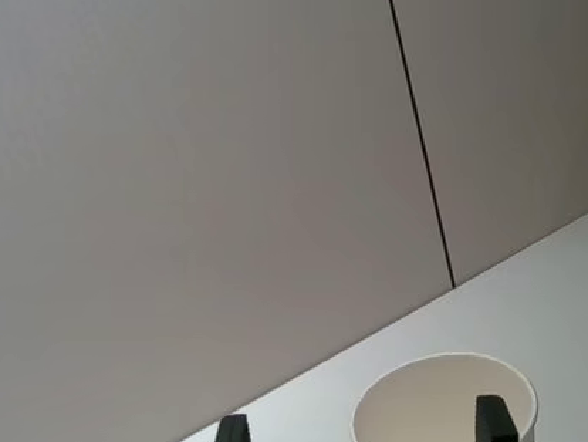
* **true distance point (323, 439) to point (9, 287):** 26.0 centimetres
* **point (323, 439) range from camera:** 43.5 centimetres
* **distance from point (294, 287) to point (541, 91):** 35.4 centimetres
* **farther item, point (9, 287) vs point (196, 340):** point (196, 340)
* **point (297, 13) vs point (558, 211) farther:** point (558, 211)
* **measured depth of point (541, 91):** 60.5 centimetres
